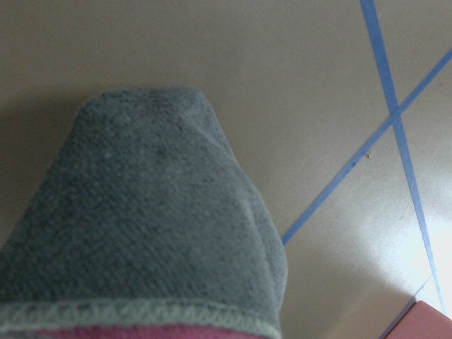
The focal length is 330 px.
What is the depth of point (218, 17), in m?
0.15
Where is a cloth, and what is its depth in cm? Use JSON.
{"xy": [145, 229], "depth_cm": 7.9}
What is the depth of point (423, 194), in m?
0.37
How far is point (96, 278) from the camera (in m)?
0.07
